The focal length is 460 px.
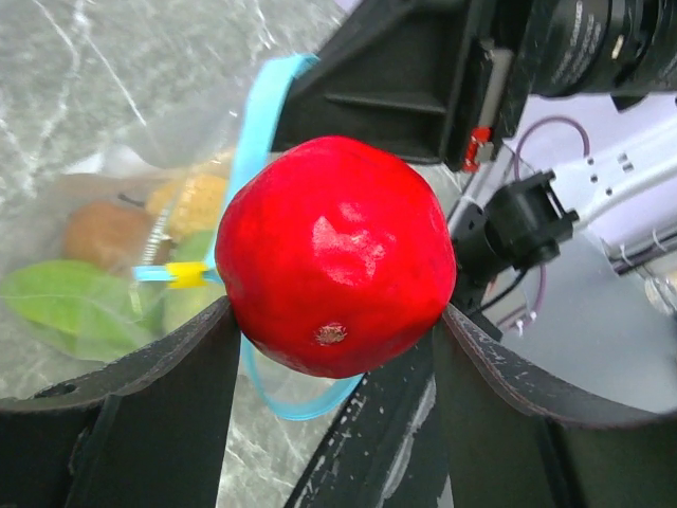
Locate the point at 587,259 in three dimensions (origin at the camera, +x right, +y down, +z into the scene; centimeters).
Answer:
(39.7, 0.9, 70.7)

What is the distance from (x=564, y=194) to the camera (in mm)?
433

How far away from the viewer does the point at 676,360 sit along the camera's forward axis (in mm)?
698

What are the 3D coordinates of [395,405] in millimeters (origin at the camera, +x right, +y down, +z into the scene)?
(53, 142, 425)

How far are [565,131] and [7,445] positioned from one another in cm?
79.7

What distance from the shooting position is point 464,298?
51.5 cm

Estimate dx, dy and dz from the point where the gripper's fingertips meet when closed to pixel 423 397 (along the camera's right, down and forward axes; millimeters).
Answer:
(83, 122, 293)

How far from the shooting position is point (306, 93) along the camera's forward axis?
17.8 centimetres

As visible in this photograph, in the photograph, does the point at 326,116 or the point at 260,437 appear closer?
the point at 326,116

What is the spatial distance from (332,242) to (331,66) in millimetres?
91

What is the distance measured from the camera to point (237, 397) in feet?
1.202

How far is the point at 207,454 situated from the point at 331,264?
55mm

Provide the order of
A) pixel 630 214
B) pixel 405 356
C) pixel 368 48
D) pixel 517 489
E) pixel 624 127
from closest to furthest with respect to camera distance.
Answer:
1. pixel 517 489
2. pixel 368 48
3. pixel 405 356
4. pixel 624 127
5. pixel 630 214

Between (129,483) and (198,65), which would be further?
(198,65)

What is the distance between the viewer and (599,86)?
189mm

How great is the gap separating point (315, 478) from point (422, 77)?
313mm

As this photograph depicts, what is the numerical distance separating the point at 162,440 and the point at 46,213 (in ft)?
1.134

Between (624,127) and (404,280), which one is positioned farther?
(624,127)

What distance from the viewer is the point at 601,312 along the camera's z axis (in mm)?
656

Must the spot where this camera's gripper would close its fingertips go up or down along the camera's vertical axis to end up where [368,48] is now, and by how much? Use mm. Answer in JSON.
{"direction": "up", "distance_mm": 94}

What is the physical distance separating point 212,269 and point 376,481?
0.943 ft

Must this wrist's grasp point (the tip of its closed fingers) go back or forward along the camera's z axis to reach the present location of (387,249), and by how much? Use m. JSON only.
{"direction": "back", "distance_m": 0.035}

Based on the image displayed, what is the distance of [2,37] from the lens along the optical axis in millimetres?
416

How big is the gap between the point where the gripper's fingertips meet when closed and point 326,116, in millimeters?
83

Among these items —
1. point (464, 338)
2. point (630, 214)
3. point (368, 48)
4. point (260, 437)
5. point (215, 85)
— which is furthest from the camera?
point (630, 214)

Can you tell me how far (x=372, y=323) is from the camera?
4.58 inches

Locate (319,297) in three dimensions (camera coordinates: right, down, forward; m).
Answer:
(-0.004, 0.011, 0.113)
